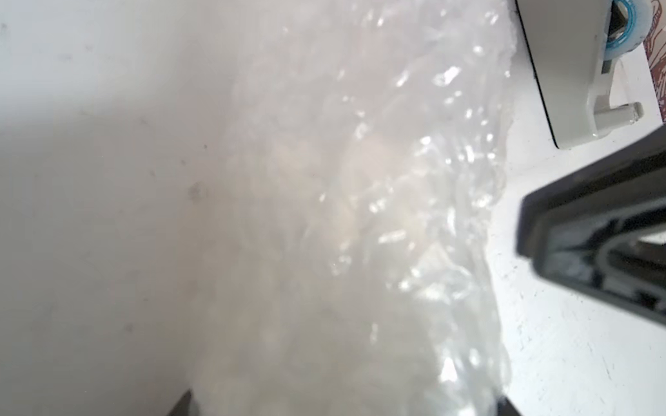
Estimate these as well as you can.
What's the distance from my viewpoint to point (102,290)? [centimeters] 9.7 cm
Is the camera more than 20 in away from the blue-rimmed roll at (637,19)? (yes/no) no
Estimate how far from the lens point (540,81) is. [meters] 0.280 m
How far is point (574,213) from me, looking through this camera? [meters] 0.098 m
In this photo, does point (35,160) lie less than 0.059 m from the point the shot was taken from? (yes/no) no
